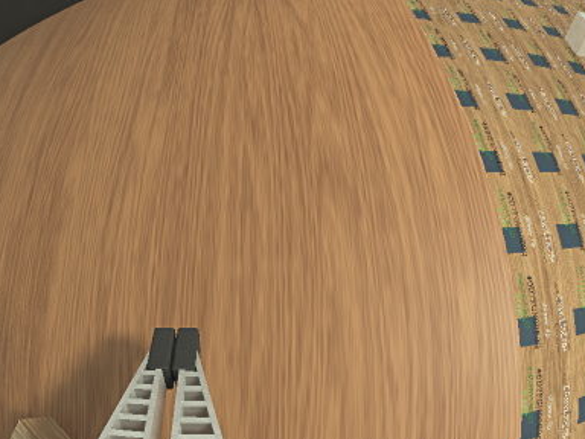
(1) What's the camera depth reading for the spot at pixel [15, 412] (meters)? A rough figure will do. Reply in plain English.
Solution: The spot at pixel [15, 412] is at a depth of 0.14m.
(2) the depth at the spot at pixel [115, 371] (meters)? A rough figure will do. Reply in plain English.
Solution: From the look of it, the spot at pixel [115, 371] is 0.15m from the camera.
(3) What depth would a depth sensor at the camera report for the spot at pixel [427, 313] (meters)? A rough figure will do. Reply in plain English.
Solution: In this image, the depth of the spot at pixel [427, 313] is roughly 0.15m.
